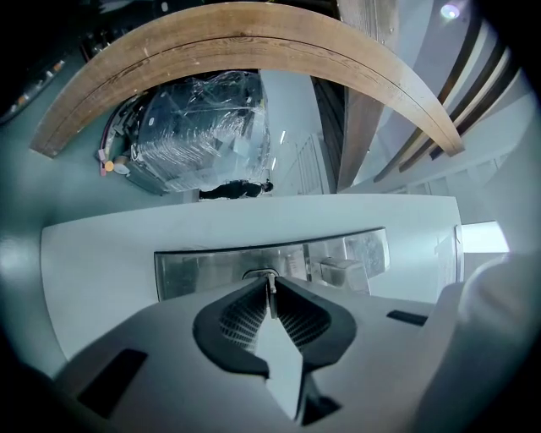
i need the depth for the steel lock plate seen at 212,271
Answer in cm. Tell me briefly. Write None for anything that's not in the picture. 13.3cm from the camera.
